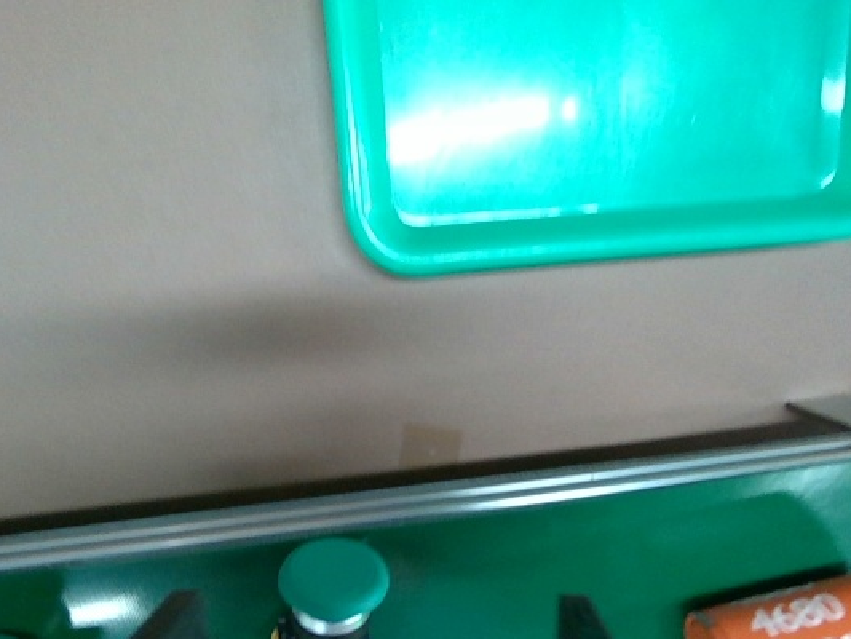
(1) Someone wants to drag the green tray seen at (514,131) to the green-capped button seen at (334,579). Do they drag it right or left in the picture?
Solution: left
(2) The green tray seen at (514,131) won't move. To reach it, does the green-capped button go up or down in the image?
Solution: up
